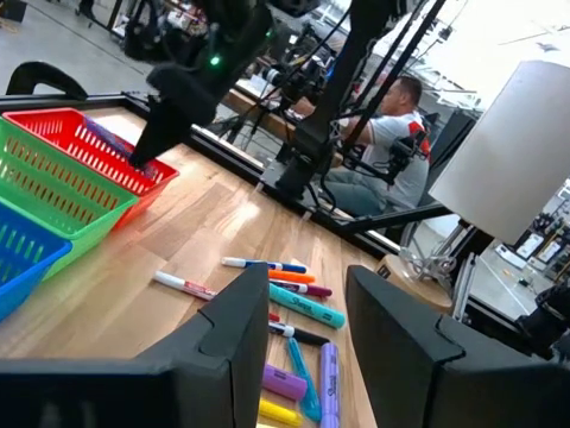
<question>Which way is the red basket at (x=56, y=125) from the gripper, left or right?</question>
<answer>Should be left.</answer>
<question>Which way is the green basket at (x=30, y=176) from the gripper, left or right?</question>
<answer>Should be left.</answer>
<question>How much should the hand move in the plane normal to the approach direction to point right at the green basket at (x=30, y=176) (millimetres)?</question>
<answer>Move 249 millimetres left and 33 millimetres down.</answer>
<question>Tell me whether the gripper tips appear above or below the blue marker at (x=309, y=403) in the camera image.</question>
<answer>In the camera image, the gripper tips are above the blue marker at (x=309, y=403).</answer>
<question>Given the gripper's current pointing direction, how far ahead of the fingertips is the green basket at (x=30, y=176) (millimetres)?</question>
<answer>Something like 259 millimetres.</answer>
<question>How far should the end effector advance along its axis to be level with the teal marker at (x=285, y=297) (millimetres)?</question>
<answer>Close to 292 millimetres.</answer>
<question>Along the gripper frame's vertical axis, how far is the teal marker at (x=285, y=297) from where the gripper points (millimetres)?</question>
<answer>Move 185 millimetres down.</answer>
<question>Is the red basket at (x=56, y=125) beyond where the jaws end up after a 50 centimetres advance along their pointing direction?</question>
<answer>nope</answer>
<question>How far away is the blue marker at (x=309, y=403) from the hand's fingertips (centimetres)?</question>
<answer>The gap is 26 centimetres.</answer>
